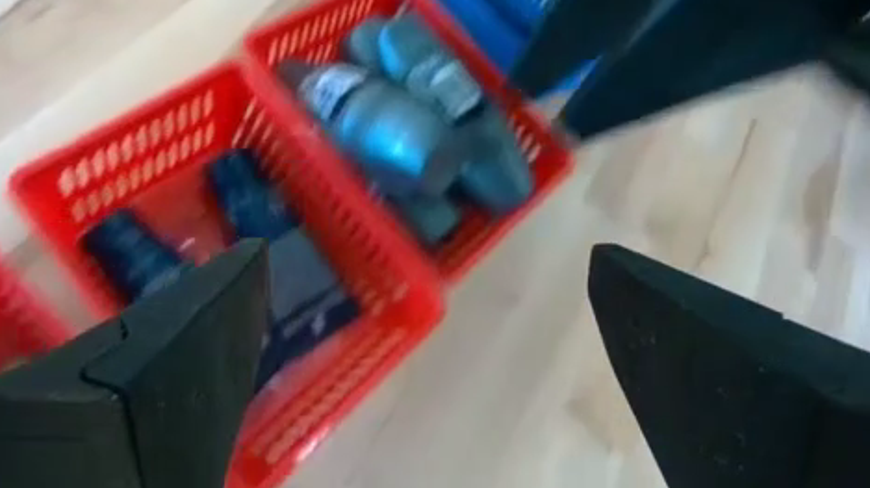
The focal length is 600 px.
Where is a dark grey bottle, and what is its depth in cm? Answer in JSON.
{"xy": [386, 128], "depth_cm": 31.5}
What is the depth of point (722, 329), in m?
0.07
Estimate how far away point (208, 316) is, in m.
0.08
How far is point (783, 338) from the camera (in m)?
0.07
